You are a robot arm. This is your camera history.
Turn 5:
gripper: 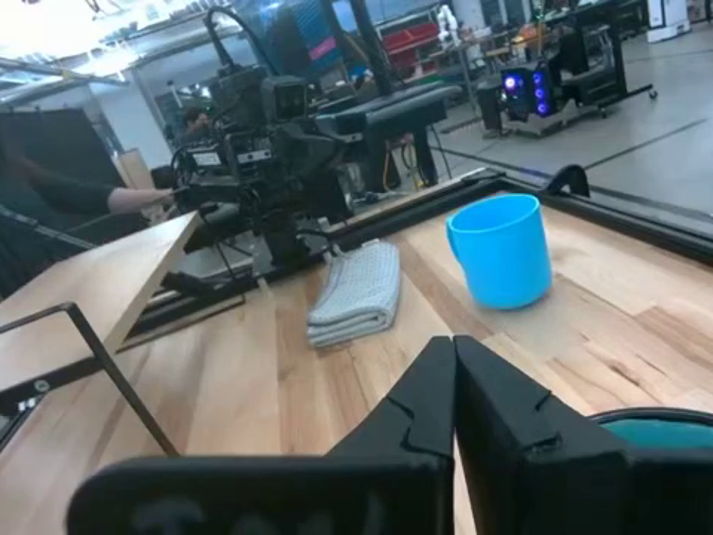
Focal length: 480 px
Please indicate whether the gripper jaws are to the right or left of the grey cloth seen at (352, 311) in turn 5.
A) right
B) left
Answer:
A) right
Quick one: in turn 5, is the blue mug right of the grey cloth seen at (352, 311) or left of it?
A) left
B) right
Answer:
B) right
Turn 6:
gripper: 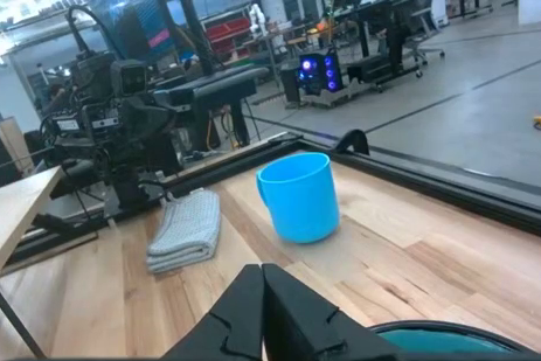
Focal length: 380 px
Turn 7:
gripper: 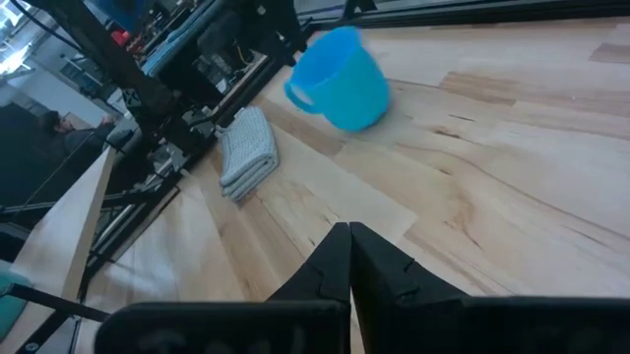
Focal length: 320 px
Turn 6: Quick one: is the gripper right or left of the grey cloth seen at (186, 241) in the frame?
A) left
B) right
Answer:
B) right
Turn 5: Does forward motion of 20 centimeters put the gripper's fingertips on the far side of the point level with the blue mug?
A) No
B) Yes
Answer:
A) No
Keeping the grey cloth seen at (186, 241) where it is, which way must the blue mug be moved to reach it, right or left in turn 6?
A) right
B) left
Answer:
B) left
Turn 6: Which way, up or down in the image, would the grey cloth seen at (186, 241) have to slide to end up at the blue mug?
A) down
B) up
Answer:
B) up
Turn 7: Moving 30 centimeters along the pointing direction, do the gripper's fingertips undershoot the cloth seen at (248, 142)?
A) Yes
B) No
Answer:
A) Yes
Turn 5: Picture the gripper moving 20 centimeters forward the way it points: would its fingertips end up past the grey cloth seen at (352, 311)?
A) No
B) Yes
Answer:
A) No
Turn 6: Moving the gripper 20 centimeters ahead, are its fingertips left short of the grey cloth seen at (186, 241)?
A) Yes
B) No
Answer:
A) Yes
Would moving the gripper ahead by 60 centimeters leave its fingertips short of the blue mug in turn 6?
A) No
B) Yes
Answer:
A) No
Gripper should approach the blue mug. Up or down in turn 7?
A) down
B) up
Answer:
B) up
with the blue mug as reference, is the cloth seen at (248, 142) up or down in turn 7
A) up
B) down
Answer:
B) down
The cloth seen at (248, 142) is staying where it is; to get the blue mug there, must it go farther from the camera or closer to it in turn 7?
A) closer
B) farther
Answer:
B) farther
